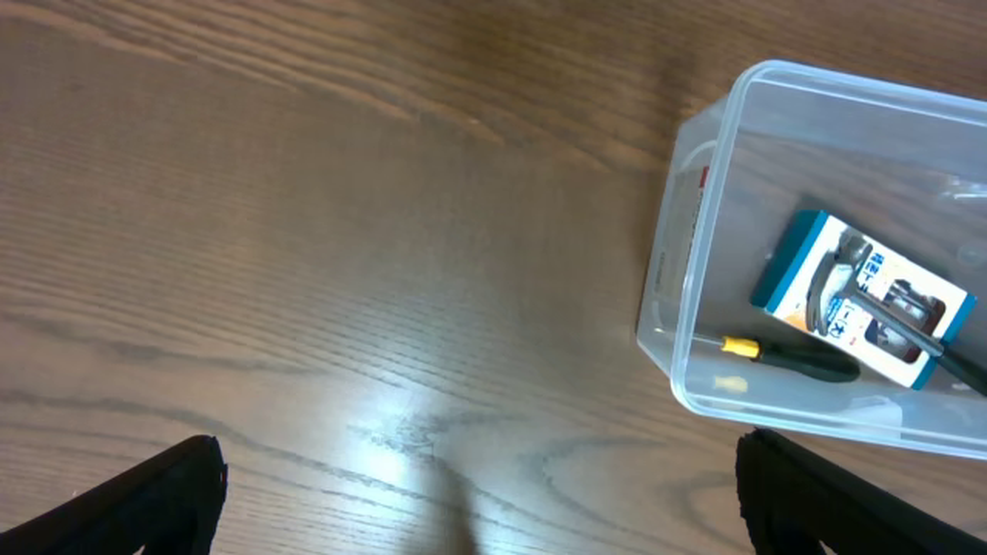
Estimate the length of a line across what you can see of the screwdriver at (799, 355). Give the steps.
Actual size ≈ 9.8 cm
Edges: (728, 336), (858, 372)
Size in the image = sqrt((858 - 728)^2 + (372 - 336)^2) = 135 px
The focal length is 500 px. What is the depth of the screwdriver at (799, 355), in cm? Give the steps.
Distance = focal length * actual size / size in the image = 500 * 9.8 / 135 = 36.3 cm
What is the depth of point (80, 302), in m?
0.331
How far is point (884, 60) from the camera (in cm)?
35.0
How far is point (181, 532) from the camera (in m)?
0.082
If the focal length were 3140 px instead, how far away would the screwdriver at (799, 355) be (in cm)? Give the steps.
Distance = focal length * actual size / size in the image = 3140 * 9.8 / 135 = 227.9 cm
